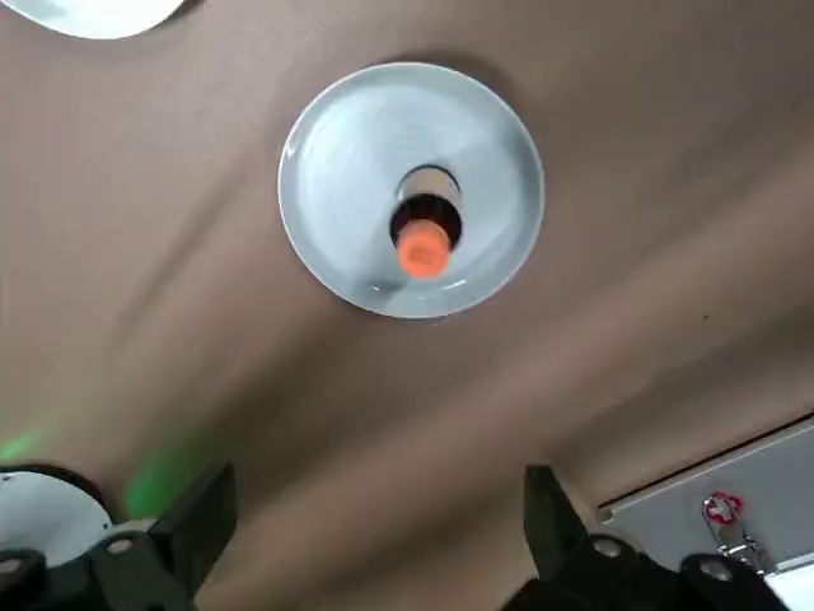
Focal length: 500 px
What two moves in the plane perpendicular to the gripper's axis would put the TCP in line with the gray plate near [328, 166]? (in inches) 2.0 inches left, then 5.0 inches up
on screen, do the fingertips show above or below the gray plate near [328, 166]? below
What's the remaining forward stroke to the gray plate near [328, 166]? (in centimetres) roughly 20.2 centimetres
